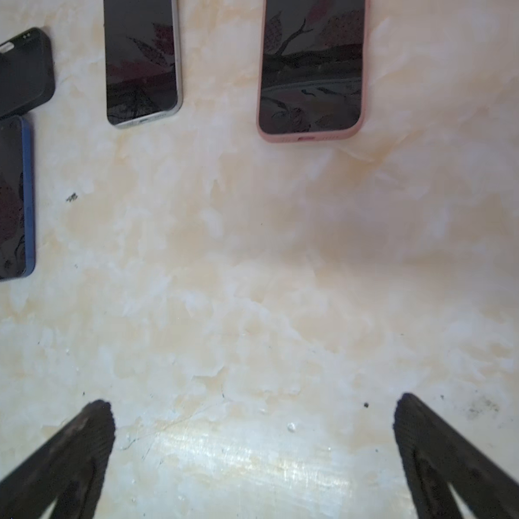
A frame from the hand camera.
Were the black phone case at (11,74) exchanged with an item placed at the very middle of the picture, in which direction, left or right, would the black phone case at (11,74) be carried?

right

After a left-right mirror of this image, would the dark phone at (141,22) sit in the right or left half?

right

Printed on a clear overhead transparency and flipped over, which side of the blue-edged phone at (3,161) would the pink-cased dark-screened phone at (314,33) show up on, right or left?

left

